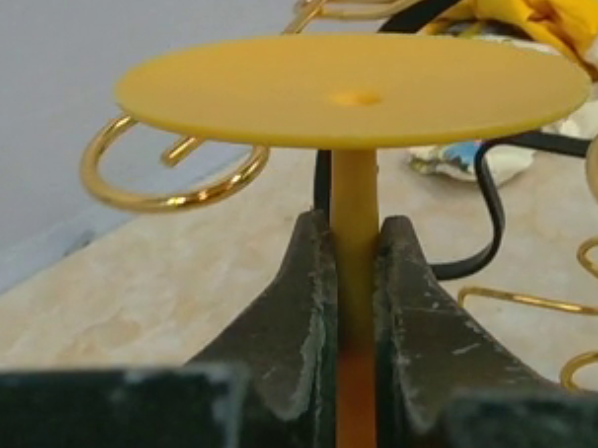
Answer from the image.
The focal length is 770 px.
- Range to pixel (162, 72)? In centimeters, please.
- Around 13.2 cm.
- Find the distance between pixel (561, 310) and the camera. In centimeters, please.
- Estimated at 48.0 cm.
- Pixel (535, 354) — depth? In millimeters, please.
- The camera is 455 mm from pixel (535, 354).
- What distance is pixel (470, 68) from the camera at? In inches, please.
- Approximately 5.0 in.
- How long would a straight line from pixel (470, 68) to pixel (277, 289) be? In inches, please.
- ~2.0 in
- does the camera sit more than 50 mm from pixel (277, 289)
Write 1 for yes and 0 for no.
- 1
